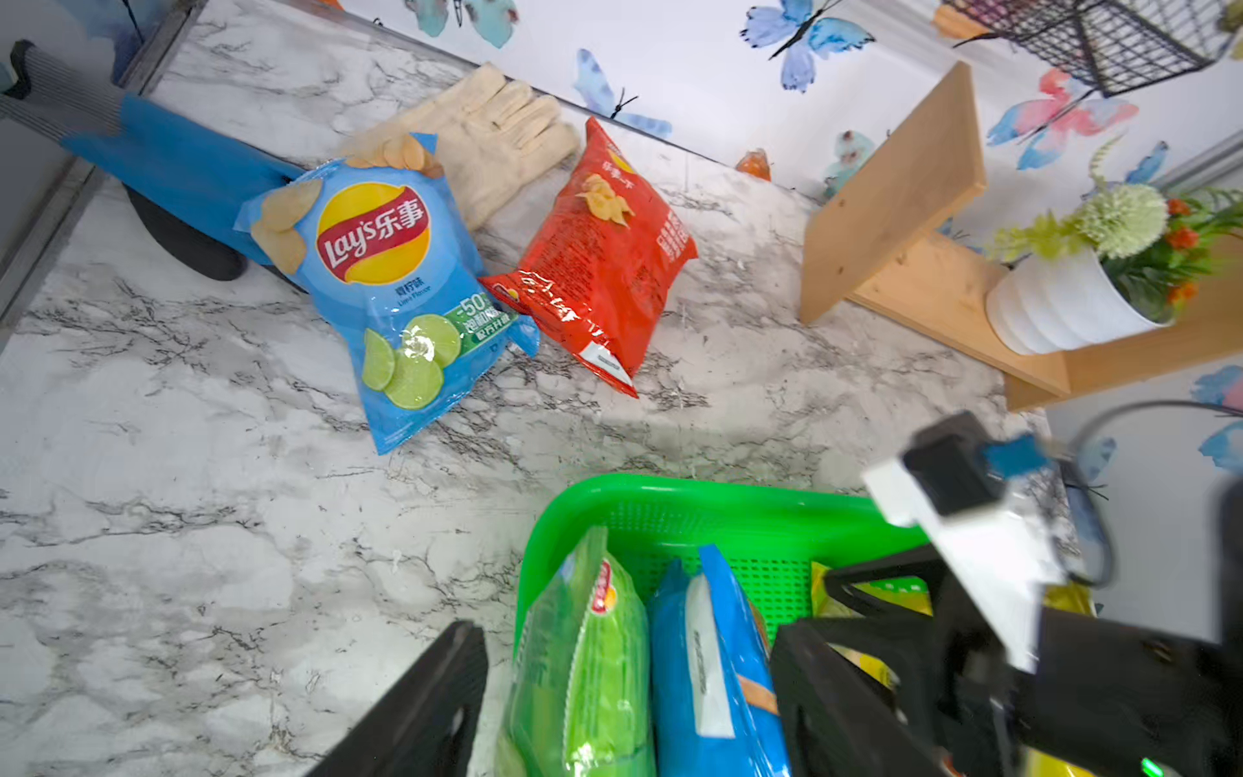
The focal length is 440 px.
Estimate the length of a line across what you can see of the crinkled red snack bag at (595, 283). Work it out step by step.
Physical size ≈ 17.2 cm
Opposite edges: (557, 341), (657, 192)
Size in pixels = √((657 - 557)² + (341 - 192)²) = 179 px
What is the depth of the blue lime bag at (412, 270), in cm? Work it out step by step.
Physical size ≈ 11.8 cm
Opposite edges: (329, 323), (469, 236)
Size in pixels = √((469 - 329)² + (323 - 236)²) = 165 px
Depth = focal length × physical size / size in pixels = 440 × 11.8 / 165 = 31.5 cm
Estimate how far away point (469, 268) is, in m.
0.337
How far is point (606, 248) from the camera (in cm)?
38.0
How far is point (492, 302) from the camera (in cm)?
36.1
